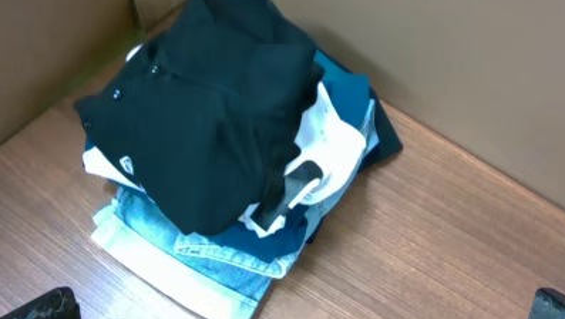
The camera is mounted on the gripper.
how far away is the surface at 540,204 from the surface at 175,288
[centimeters] Straight line: 44.7 cm.
What's the distance from my viewpoint to the surface at 199,50, in centimeters? Roughly 42.7 cm.
For this image, determine the depth of the surface at 540,204. [centimeters] That's 56.3 cm.
What's the distance between the surface at 501,185 and the surface at 199,50, in centimeters? It comes to 40.7 cm.
